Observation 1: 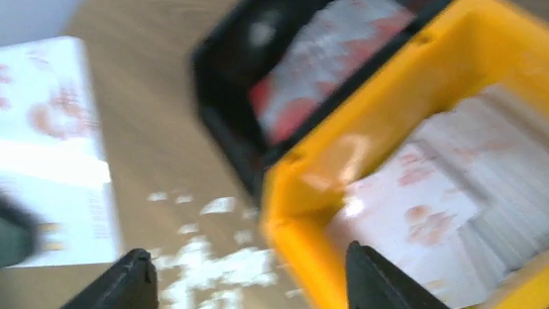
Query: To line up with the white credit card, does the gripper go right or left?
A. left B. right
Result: A
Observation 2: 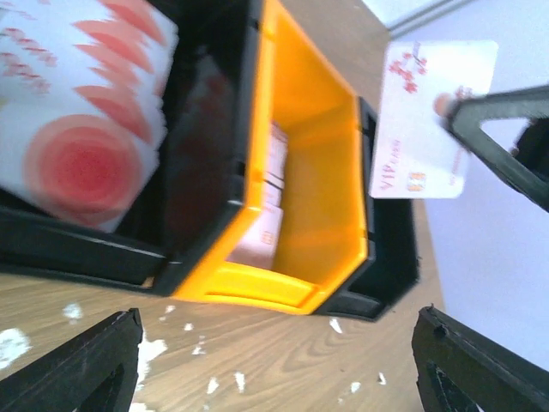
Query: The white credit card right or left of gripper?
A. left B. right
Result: B
